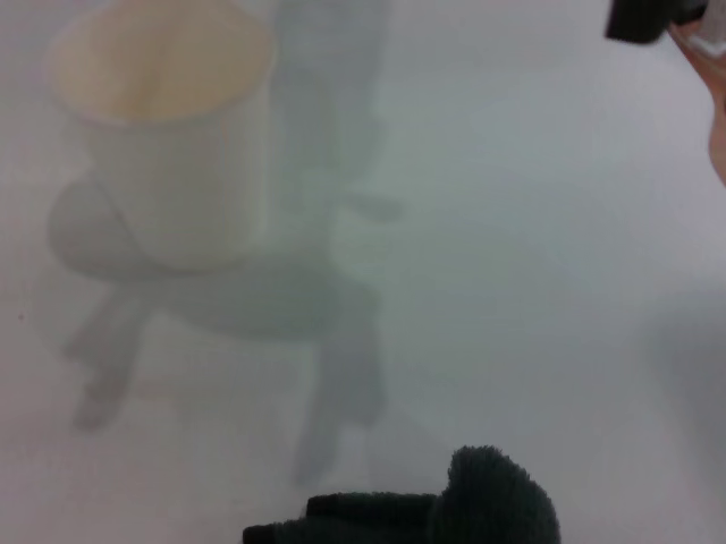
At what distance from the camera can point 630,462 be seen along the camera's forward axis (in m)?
0.223

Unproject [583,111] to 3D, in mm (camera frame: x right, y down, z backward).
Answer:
(108, -78, -330)

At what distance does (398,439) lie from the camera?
225mm

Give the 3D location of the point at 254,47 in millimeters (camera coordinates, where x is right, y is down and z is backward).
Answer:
(-32, -73, -222)

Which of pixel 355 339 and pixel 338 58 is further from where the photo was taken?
pixel 338 58

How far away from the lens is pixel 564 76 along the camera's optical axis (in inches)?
13.67

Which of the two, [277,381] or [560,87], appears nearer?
[277,381]

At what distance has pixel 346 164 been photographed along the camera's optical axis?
0.304m

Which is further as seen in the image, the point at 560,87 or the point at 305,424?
the point at 560,87

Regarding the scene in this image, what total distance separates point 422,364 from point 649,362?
80mm

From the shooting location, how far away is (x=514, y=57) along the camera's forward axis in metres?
0.355

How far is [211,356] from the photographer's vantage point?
242 millimetres

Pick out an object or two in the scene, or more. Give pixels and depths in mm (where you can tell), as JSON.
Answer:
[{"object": "rag", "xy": [488, 503]}, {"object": "white translucent cup", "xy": [160, 126], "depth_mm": 195}]

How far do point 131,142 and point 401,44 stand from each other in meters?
0.199

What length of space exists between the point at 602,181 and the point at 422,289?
0.332 feet

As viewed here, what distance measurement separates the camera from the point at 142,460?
0.219 metres

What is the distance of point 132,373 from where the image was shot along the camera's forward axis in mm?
237

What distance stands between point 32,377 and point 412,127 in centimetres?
19.0
